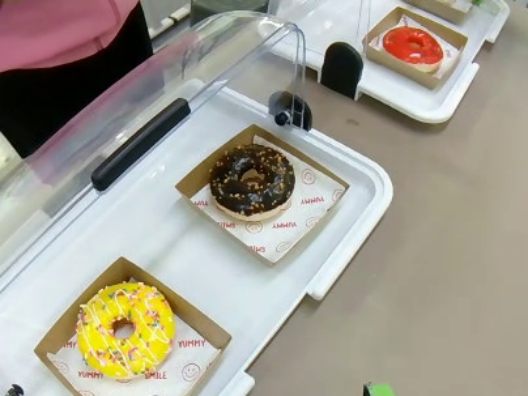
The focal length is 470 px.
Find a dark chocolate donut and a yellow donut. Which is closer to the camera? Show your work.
Dark chocolate donut: at (250, 198), depth ≈ 48.9 cm
Yellow donut: at (122, 305), depth ≈ 43.6 cm
Depths: 43.6 < 48.9
Closer to the camera: yellow donut
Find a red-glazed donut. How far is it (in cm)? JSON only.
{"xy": [412, 45], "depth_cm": 60.3}
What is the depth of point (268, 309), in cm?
45.9
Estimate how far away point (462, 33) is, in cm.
65.7
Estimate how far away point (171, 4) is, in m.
2.165
